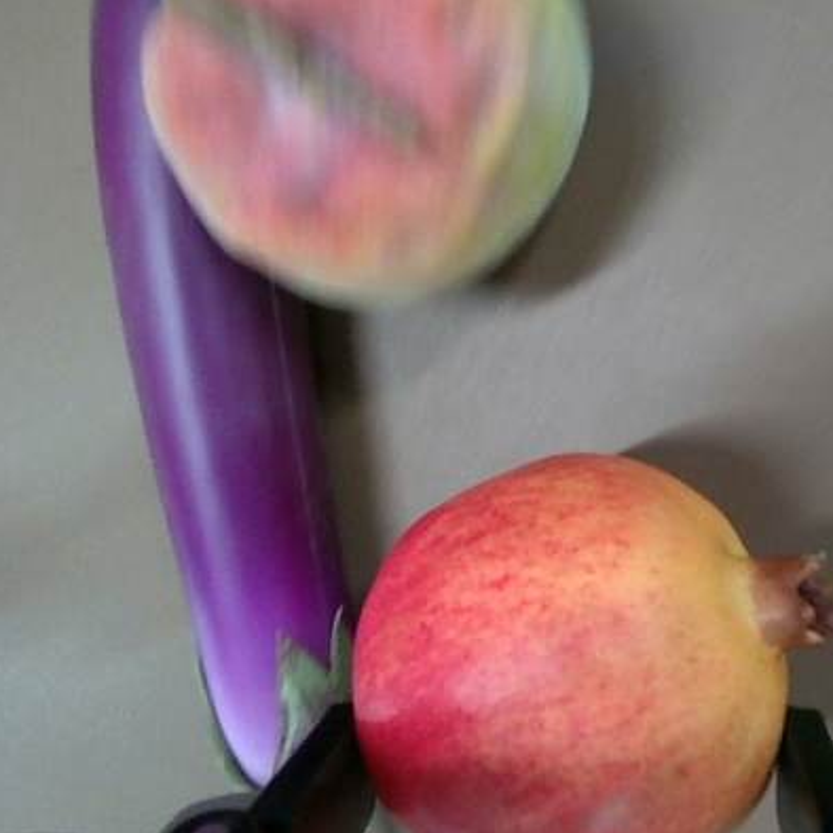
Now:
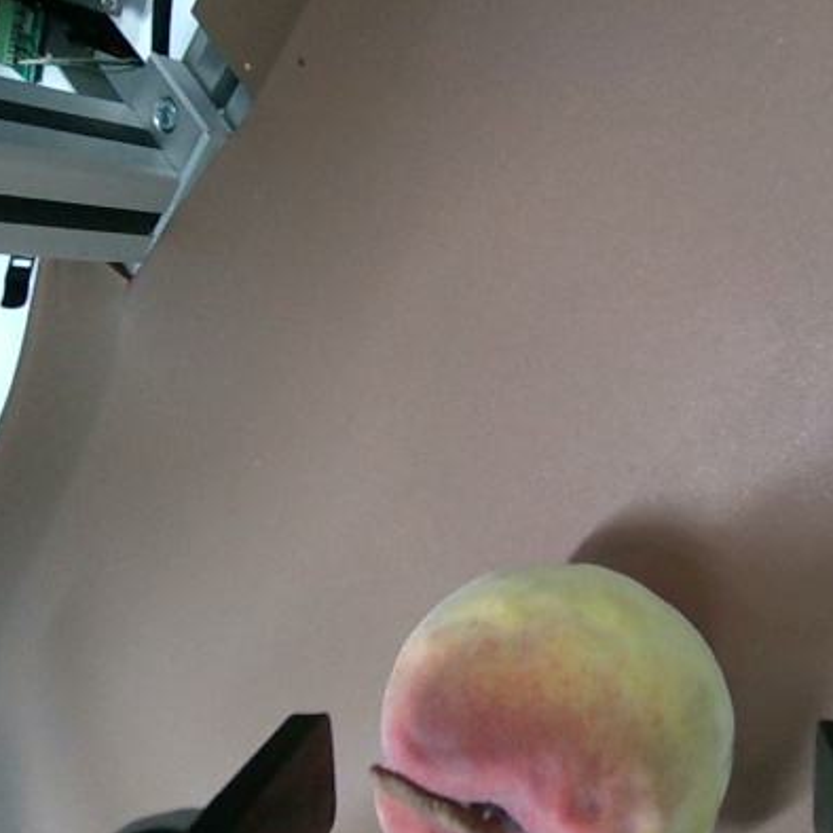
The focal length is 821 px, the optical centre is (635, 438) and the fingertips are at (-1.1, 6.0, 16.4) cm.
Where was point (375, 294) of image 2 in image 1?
out of view
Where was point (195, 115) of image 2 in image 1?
out of view
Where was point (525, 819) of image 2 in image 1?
[371, 35]
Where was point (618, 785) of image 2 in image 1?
[494, 8]
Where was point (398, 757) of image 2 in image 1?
out of view
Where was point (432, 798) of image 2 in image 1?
[247, 4]
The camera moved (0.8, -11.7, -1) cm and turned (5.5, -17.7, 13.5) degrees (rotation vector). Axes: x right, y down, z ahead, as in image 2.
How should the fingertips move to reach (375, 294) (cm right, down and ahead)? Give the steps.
In image 1: out of view, so can't triangulate
Depth by eye ≈ 25.3 cm
Right of the camera = (x - centre x) * depth / focal length = (375 - 635) * 25.3 / 821 = -8.0 cm
Down from the camera = (y - centre y) * depth / focal length = (294 - 438) * 25.3 / 821 = -4.4 cm
Offset = (right, down, depth) - fingertips = (-8.0, -4.4, 25.3) - (-1.1, 6.0, 16.4) = (-6.9, -10.4, 8.9) cm
Is that point where the fingertips would close? no
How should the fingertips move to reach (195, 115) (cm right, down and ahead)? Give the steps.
In image 1: out of view, so can't triangulate
Depth by eye ≈ 26.8 cm
Right of the camera ≈ -14.5 cm
Down from the camera ≈ -10.7 cm
Offset = (right, down, depth) - fingertips = (-14.5, -10.7, 26.8) - (-1.1, 6.0, 16.4) = (-13.4, -16.7, 10.4) cm
Is that point where the fingertips would close? no
